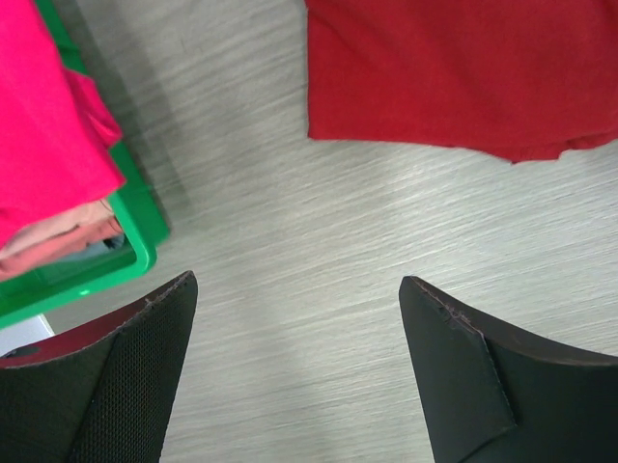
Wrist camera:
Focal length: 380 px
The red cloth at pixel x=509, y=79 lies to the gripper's right.
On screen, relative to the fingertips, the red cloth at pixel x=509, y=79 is higher.
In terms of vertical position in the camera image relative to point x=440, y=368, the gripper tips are further up.
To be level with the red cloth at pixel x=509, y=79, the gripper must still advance 178 mm.
